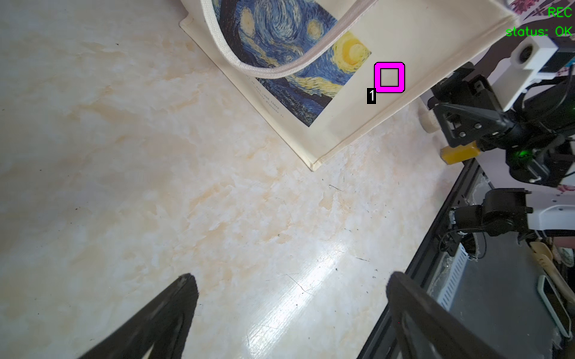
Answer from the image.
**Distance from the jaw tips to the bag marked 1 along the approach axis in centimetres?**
18.7

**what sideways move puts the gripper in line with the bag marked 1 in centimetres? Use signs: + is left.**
-11.5

